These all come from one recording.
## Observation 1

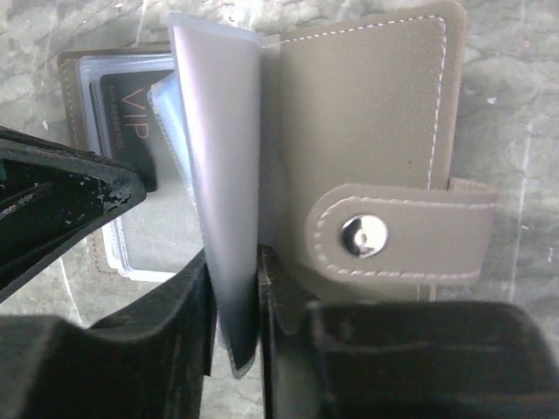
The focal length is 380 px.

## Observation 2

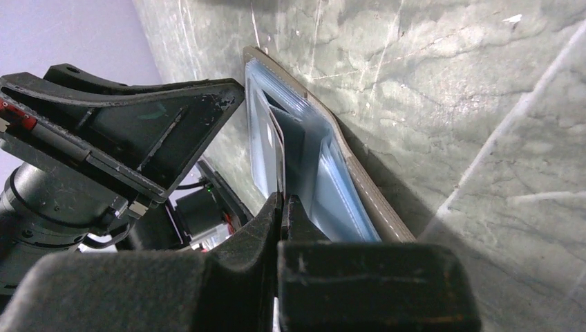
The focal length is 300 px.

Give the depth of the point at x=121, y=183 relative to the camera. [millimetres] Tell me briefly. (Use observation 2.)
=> Roughly 182 mm from the viewpoint.
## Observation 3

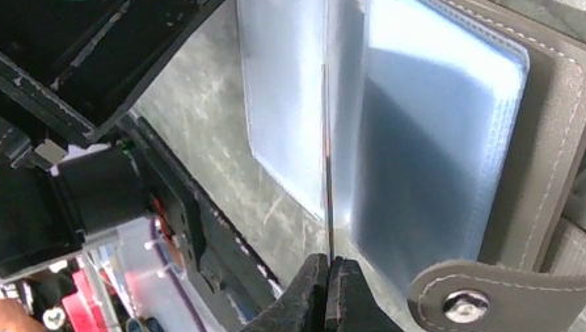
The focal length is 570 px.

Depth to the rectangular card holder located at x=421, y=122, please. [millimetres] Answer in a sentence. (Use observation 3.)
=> That's 147 mm.
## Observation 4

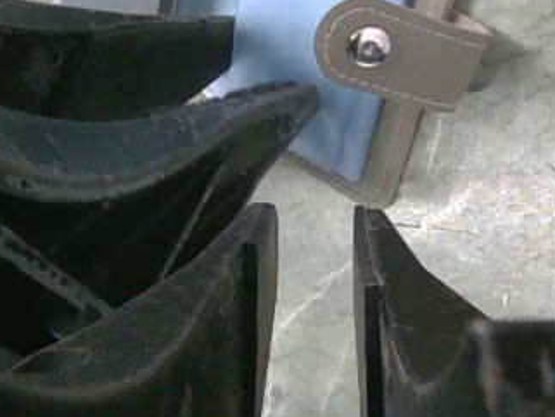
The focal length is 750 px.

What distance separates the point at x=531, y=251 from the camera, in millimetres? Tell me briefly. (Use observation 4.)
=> About 189 mm.
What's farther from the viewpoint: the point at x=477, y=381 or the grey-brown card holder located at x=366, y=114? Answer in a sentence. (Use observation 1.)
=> I think the grey-brown card holder located at x=366, y=114.
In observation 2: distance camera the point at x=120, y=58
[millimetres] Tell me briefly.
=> Approximately 567 mm.
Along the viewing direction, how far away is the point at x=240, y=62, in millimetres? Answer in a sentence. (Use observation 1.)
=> That's 109 mm.
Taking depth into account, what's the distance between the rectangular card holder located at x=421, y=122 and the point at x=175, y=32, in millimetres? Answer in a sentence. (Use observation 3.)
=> They're about 119 mm apart.
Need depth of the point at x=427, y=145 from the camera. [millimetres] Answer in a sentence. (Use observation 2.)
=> I'd say 93 mm.
